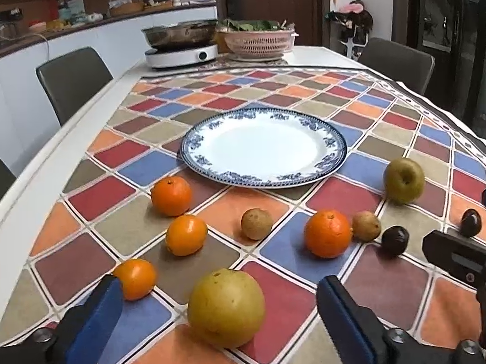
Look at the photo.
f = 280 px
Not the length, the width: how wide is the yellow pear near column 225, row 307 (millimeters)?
47 mm
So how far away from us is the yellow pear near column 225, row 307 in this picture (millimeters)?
150 mm
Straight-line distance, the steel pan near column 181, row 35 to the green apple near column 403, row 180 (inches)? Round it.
30 in
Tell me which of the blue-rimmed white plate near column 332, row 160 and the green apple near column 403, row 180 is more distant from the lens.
the blue-rimmed white plate
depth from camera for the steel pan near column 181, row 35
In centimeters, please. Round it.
75 cm
